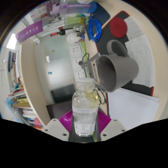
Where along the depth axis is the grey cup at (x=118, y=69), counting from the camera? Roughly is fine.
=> roughly 99 millimetres
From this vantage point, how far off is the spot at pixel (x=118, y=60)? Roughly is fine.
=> roughly 106 millimetres
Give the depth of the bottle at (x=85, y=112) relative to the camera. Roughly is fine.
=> roughly 104 millimetres
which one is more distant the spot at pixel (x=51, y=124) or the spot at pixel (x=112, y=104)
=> the spot at pixel (x=112, y=104)
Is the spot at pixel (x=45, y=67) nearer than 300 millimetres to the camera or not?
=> no
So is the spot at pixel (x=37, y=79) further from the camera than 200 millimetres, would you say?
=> yes
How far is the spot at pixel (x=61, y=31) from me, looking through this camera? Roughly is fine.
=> roughly 385 millimetres
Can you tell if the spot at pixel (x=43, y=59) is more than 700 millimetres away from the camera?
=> no
